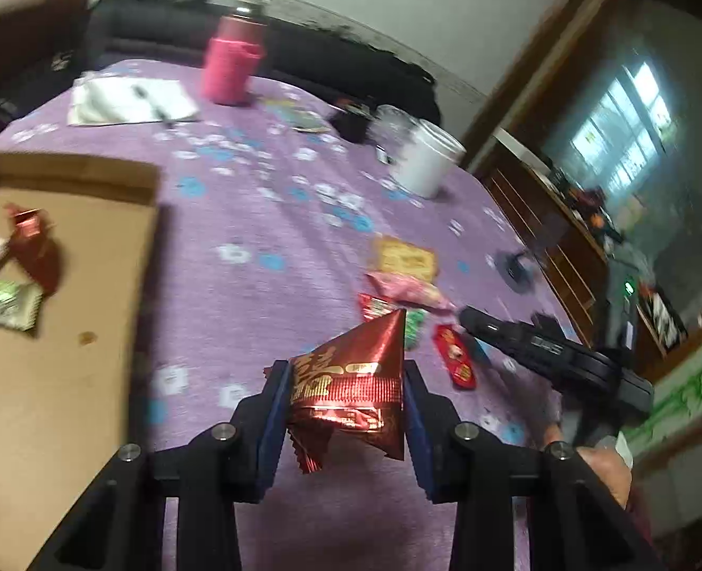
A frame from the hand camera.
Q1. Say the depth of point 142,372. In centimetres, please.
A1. It's about 16 centimetres away.

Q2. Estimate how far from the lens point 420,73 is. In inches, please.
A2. The depth is 55 inches.

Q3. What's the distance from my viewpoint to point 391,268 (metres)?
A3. Close to 0.32 metres.

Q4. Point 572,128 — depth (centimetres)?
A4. I'd estimate 118 centimetres.

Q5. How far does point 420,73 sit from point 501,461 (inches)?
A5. Around 71 inches, point to point.

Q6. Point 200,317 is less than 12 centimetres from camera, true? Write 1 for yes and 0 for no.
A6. 0

